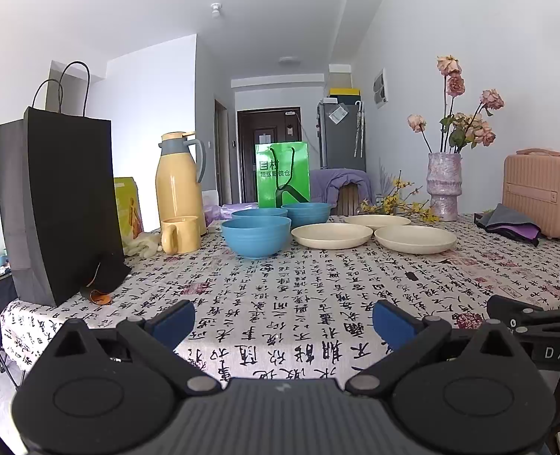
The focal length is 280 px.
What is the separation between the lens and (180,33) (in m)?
2.59

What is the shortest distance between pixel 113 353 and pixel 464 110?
62.15 inches

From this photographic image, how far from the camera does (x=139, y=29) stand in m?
2.27

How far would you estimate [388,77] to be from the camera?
2.16 meters

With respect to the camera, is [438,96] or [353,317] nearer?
[353,317]

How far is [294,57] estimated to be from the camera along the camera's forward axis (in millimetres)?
3673

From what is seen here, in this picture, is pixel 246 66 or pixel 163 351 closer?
pixel 163 351

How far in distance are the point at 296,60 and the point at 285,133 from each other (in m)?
1.56

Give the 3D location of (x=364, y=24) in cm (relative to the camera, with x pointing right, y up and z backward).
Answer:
(91.6, 224.4, -236.6)

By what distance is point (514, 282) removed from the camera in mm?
334

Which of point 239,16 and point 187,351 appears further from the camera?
point 239,16

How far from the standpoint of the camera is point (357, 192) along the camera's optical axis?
1.51 metres

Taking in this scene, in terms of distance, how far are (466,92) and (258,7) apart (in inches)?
91.60

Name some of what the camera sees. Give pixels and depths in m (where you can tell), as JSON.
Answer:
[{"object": "yellow jug", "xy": [177, 182], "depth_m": 0.743}, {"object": "green bag", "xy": [282, 175], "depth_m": 0.896}, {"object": "yellow mug", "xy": [180, 234], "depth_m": 0.626}, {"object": "pink case", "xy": [539, 194]}, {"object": "black bag", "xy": [58, 209], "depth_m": 0.362}]

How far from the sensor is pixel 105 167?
1.662 ft

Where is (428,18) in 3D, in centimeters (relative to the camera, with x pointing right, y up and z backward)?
(92.2, 132.8, -119.1)

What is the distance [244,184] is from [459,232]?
4803 millimetres

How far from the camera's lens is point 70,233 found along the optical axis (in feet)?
1.28
